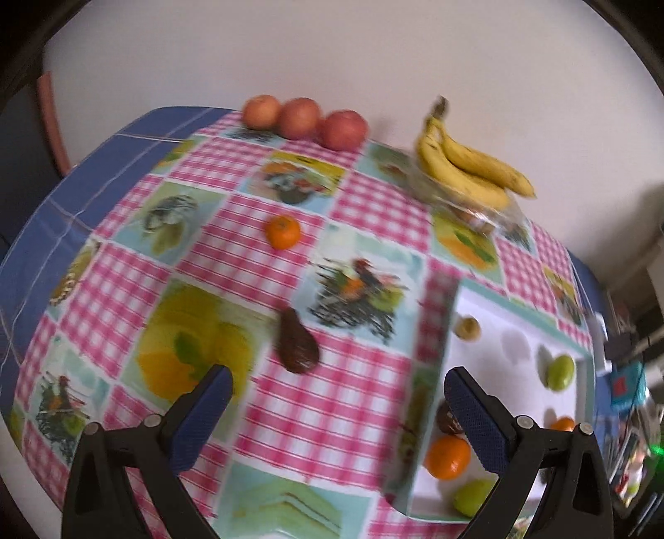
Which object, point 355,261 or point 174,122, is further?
point 174,122

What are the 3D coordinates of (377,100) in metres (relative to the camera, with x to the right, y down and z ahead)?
(0.071, -0.336, 0.351)

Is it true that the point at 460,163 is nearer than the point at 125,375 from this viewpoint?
No

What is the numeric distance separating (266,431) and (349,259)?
0.179 meters

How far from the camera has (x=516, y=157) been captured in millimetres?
332

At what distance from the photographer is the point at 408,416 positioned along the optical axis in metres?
0.193

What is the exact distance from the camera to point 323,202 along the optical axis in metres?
0.290

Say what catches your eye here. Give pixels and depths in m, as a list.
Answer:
- dark avocado [297,345]: 0.179 m
- tabletop [124,232]: 0.222 m
- tray [518,326]: 0.254 m

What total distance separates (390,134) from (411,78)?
0.119 metres

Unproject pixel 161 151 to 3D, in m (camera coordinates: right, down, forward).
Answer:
(-0.295, -0.236, 0.306)

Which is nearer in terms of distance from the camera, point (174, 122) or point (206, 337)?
point (206, 337)

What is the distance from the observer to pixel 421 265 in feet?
0.886

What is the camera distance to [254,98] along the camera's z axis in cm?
33.1

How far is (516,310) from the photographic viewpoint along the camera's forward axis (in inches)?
9.52

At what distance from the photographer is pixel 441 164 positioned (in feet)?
0.890

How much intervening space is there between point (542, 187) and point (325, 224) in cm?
44.3

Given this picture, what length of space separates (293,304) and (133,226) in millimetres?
227

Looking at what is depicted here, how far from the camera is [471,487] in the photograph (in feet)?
0.470
